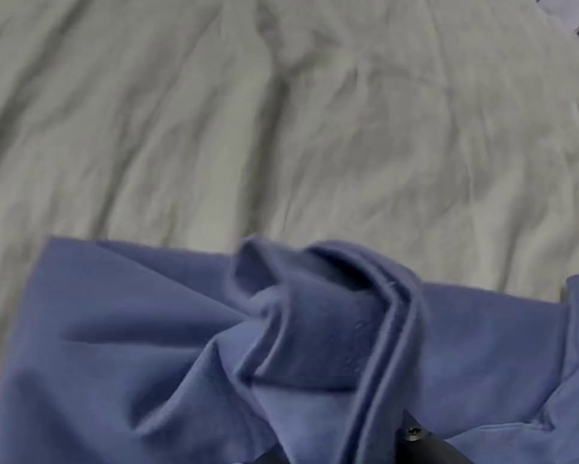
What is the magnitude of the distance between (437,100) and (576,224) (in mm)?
186

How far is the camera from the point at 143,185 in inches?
5.99

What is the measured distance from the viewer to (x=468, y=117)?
24.9 cm

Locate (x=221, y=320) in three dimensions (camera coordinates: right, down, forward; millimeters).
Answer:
(-27, 33, 128)

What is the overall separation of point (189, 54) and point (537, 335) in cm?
27.1

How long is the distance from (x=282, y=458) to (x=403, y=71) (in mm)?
270

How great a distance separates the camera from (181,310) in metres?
0.127

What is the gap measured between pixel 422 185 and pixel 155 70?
0.176 m

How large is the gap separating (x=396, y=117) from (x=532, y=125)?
19.8 centimetres

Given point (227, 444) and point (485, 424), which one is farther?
point (485, 424)

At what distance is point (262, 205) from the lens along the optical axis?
16.4cm

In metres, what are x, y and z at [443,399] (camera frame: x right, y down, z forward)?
(0.069, 0.079, 0.134)

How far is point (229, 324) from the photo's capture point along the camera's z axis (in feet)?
0.419

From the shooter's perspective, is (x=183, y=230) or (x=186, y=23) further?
(x=186, y=23)

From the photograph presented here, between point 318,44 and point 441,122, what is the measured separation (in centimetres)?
10.9

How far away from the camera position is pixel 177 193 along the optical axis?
15.5 centimetres

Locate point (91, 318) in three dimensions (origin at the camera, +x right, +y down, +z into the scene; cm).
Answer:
(-7.9, 3.1, 11.8)

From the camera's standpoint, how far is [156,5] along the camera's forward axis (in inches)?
7.97

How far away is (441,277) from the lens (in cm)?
17.8

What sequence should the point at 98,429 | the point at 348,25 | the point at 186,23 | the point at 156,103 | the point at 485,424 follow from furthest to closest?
the point at 348,25, the point at 186,23, the point at 156,103, the point at 485,424, the point at 98,429

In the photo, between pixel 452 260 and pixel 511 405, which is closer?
pixel 511 405

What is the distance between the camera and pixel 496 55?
33.3cm

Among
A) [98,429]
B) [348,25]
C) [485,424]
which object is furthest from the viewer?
[348,25]
